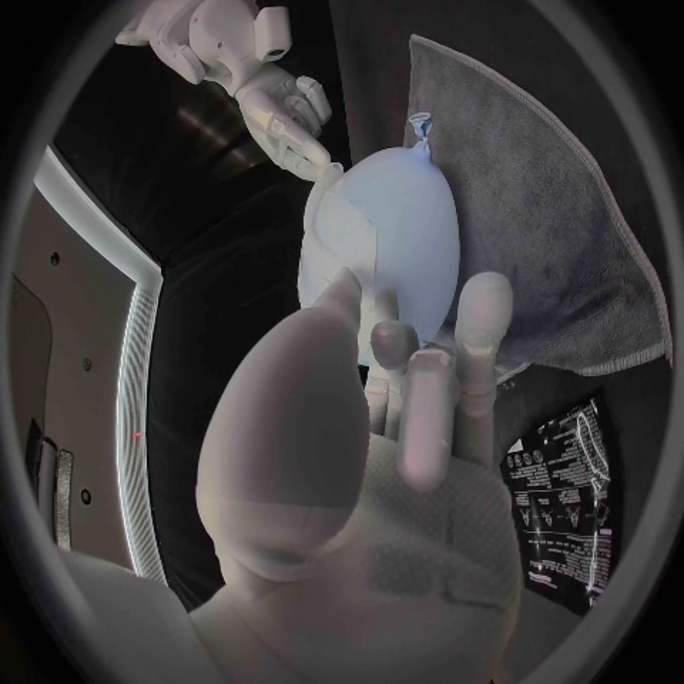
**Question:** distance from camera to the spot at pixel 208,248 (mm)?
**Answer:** around 957 mm

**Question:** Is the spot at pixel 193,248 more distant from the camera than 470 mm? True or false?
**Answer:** true

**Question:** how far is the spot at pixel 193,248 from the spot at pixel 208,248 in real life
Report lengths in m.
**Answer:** around 0.162 m

